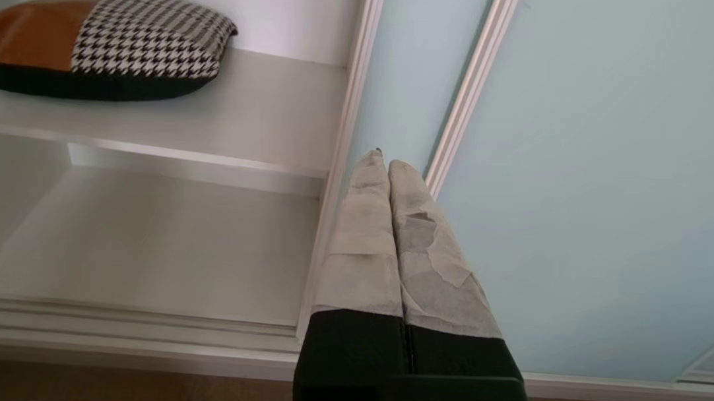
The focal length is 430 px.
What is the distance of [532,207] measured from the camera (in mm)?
740

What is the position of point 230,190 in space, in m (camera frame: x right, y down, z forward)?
(-0.410, -0.033, 1.373)

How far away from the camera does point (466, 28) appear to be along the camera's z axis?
583 mm

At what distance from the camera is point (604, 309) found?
36.28 inches

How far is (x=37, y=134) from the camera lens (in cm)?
67.9

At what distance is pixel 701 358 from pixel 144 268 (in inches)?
55.23

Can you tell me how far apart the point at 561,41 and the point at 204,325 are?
0.927 m

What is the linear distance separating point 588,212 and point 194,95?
0.781 m

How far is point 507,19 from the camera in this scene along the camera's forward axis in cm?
54.3

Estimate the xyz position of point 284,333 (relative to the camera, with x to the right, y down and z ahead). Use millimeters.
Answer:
(-178, 324, 1039)

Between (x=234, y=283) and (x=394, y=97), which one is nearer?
(x=394, y=97)

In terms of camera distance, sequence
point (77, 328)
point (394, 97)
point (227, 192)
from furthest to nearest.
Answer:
point (227, 192)
point (77, 328)
point (394, 97)

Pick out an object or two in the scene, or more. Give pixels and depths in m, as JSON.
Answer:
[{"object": "cushion", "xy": [93, 44], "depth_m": 0.713}]

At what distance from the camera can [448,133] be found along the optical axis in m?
0.648

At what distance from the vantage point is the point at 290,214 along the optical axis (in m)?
1.355

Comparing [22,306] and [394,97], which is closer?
[394,97]

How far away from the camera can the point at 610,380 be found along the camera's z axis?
1124 mm

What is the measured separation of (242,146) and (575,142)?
554mm
